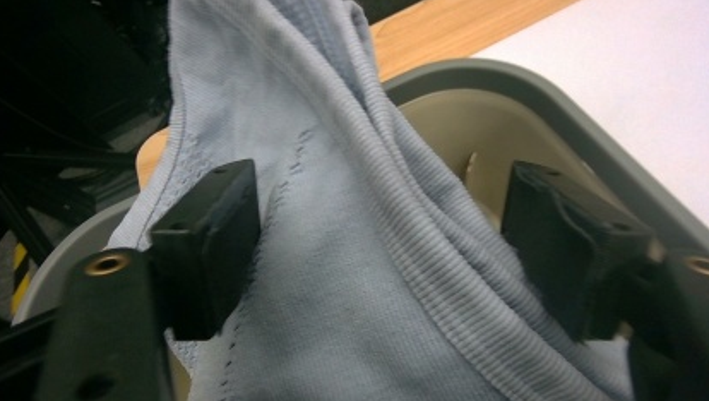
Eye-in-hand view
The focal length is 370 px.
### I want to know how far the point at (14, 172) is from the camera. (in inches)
Approximately 37.0 in.

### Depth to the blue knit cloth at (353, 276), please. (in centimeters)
Maybe 9.4 cm.

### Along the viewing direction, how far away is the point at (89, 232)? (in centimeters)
13.3 cm.

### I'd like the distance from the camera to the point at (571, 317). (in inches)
Roughly 2.9 in from the viewpoint.

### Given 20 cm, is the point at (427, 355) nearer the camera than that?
yes

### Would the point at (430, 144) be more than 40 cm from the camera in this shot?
no

